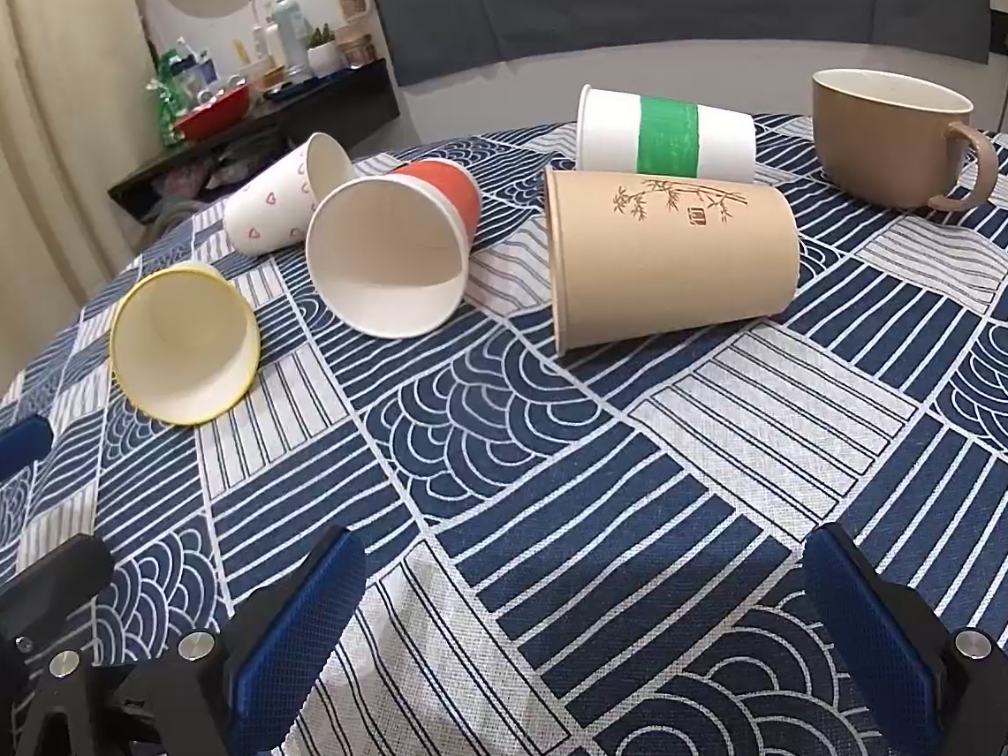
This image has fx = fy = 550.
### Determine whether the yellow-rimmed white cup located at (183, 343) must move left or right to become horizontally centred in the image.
Right.

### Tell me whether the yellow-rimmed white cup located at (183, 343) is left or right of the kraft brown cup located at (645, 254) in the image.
Left.

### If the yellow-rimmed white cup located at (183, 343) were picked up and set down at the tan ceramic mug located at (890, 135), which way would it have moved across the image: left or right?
Right.

